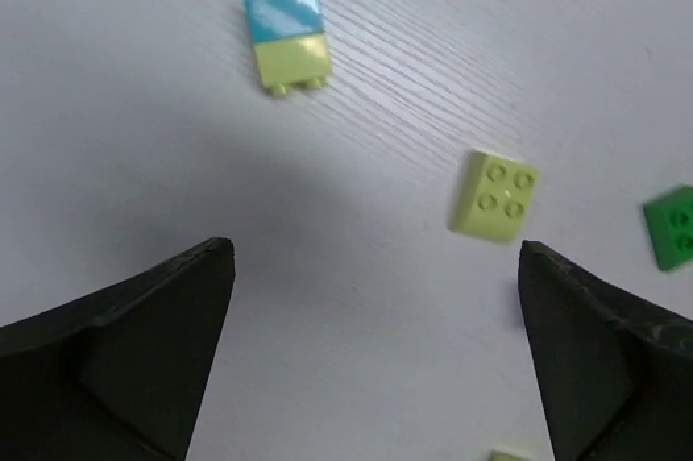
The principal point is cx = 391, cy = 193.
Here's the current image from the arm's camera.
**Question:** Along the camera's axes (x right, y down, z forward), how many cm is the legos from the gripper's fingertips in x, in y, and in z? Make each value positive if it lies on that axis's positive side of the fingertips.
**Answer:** (6.1, -1.6, 12.3)

